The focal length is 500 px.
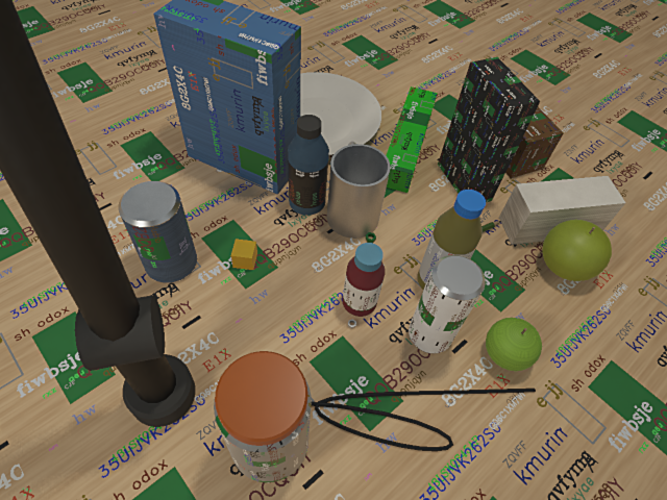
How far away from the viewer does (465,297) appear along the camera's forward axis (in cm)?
47.9

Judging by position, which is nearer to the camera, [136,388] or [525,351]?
[136,388]

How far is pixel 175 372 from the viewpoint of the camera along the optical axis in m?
0.518

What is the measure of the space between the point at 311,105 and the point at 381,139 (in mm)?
135

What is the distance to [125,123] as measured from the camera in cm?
78.3

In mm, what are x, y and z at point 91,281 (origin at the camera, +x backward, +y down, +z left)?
(-337, 22, 165)

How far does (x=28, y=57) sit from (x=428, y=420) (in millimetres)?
481

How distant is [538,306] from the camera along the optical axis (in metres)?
0.632

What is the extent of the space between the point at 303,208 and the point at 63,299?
0.322 metres

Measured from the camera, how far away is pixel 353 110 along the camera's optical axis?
2.702 ft

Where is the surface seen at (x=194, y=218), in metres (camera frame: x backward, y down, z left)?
(-0.681, -0.044, 0.192)

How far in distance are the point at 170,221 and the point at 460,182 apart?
0.412 meters

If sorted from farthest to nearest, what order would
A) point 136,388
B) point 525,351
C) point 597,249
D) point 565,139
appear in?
point 565,139 → point 597,249 → point 525,351 → point 136,388

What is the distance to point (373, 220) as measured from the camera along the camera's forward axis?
66.1 centimetres

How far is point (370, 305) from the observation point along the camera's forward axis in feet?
1.940

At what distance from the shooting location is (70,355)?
0.557 metres

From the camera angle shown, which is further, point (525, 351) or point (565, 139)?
point (565, 139)

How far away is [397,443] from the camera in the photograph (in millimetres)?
520

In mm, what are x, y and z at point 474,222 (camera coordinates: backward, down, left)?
(-530, -29, -150)

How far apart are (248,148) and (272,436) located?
40.8cm

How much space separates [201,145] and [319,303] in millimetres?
293

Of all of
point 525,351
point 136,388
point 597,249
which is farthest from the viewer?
point 597,249
